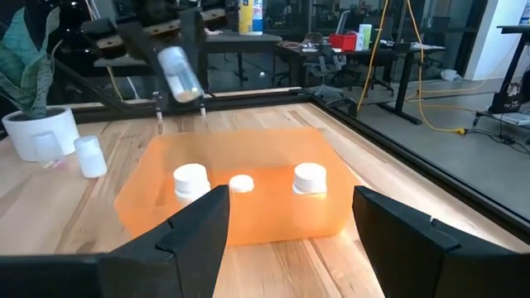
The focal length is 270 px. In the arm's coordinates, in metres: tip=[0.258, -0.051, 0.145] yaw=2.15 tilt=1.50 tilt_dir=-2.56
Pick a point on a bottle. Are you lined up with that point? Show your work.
Bottle: at (91, 157)
Where the gripper would land if it went straight down: below the image
Gap right in the image ~ -0.290 m
Gap up in the image ~ 0.280 m
Image right, in the arm's axes = (cos(yaw), sin(yaw)) = (cos(2.15), sin(2.15)) = (-0.547, 0.837)
Image up, in the arm's axes = (-sin(yaw), cos(yaw)) = (-0.837, -0.547)
Move = gap right * image right + gap up * image up = -0.290 * (-0.547, 0.837) + 0.280 * (-0.837, -0.547) = (-0.076, -0.396) m
New position = tip + move = (0.258, -0.051) + (-0.076, -0.396) = (0.182, -0.447) m
Distance to move = sqrt((-0.076)**2 + (-0.396)**2) = 0.403 m
Lined up (within 0.02 m)? 0.403 >= 0.02, so no
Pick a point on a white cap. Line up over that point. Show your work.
White cap: at (242, 181)
Where the gripper would land if it went straight down: below the image
Gap right in the image ~ -0.042 m
Gap up in the image ~ 0.162 m
Image right, in the arm's axes = (cos(yaw), sin(yaw)) = (cos(2.15), sin(2.15)) = (-0.547, 0.837)
Image up, in the arm's axes = (-sin(yaw), cos(yaw)) = (-0.837, -0.547)
Move = gap right * image right + gap up * image up = -0.042 * (-0.547, 0.837) + 0.162 * (-0.837, -0.547) = (-0.113, -0.124) m
New position = tip + move = (0.258, -0.051) + (-0.113, -0.124) = (0.145, -0.175) m
Distance to move = sqrt((-0.113)**2 + (-0.124)**2) = 0.168 m
Lined up before moving (within 0.02 m)? 0.168 >= 0.02, so no
